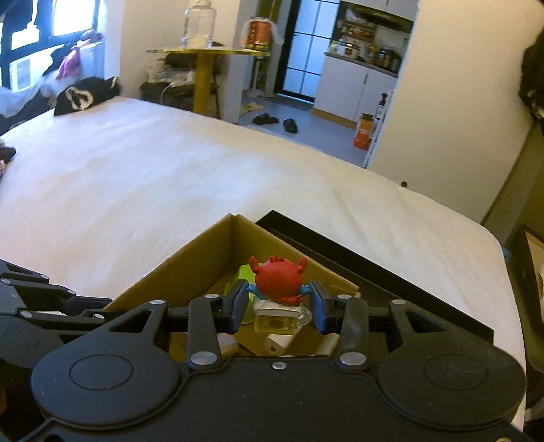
Input: Estimate the distance from the camera to the spot at (420, 116). [cm] Use a full sentence.
Output: The depth of the spot at (420, 116) is 121.1 centimetres.
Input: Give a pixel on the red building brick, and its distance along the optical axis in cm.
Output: I can't tell, because I don't see any red building brick.
Input: Is the gap between the camera and the red crab toy smaller than 20 centimetres? Return a boolean.
Output: true
Input: Looking at this photo, is the spot at (184, 148) or the spot at (470, 252) farther from where the picture was taken? Use a full sentence.
Output: Ranking the spot at (184, 148) and the spot at (470, 252) by depth, the farther comes out as the spot at (184, 148).
